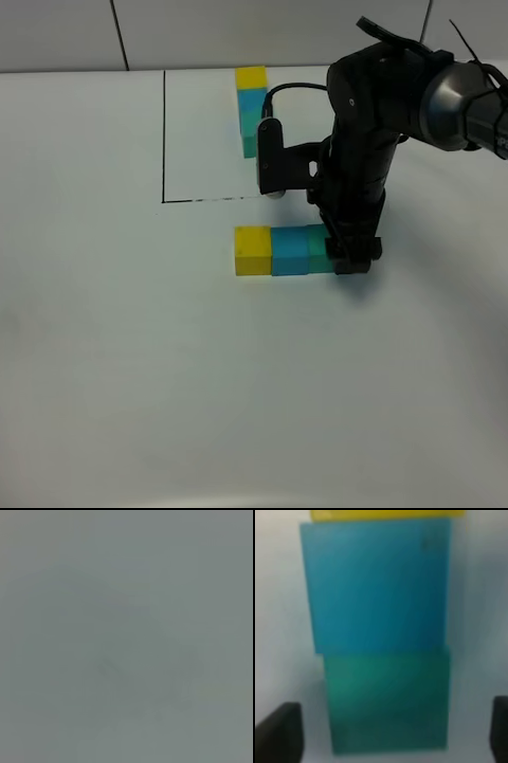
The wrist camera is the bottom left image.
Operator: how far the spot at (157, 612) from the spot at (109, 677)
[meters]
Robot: 0.068 meters
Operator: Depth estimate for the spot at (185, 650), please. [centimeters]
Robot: 44.6 centimeters
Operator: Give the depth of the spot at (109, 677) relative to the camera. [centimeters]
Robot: 42.7 centimeters
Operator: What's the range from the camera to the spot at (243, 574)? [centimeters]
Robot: 49.7 centimeters
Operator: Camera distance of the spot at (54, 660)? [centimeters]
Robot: 43.5 centimeters
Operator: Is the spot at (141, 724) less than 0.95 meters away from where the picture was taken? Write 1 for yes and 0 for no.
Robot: 1
